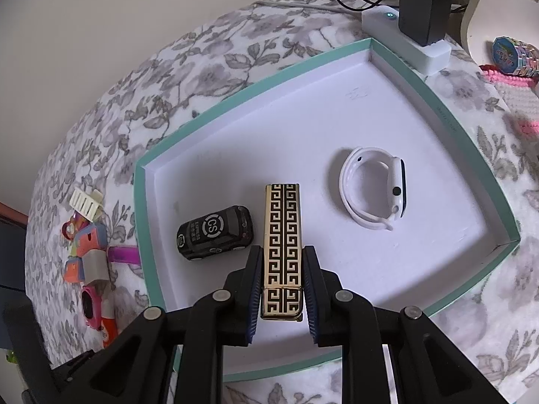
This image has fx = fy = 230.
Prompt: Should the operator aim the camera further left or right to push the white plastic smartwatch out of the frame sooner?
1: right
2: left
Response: 2

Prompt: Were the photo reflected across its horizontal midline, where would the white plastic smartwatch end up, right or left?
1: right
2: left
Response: 1

